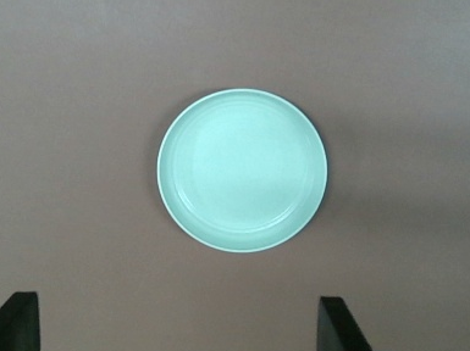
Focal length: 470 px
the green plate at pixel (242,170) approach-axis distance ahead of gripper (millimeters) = 414
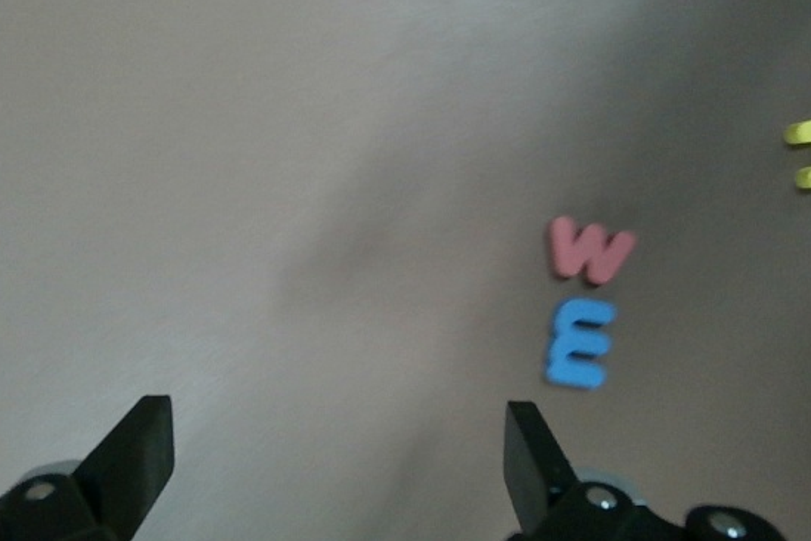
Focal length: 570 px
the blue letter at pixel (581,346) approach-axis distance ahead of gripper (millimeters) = 81
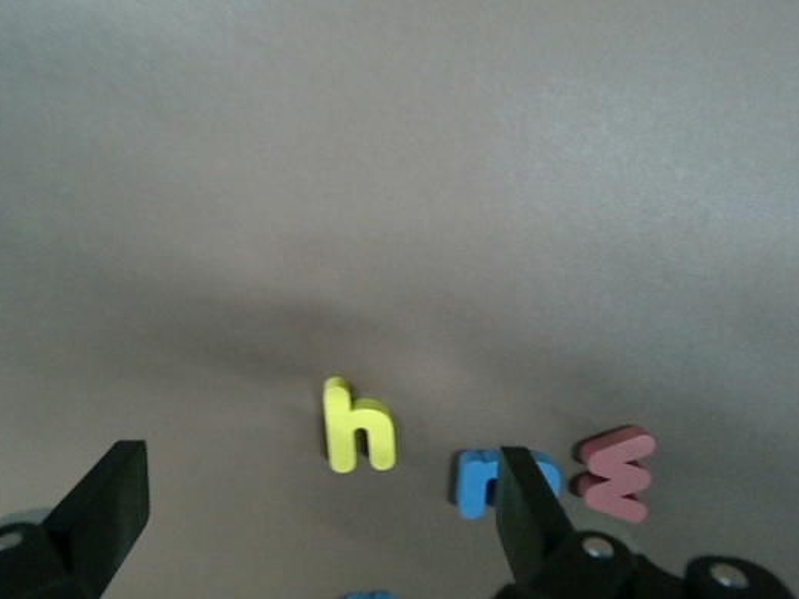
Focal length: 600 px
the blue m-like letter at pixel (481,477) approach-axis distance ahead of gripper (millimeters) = 49
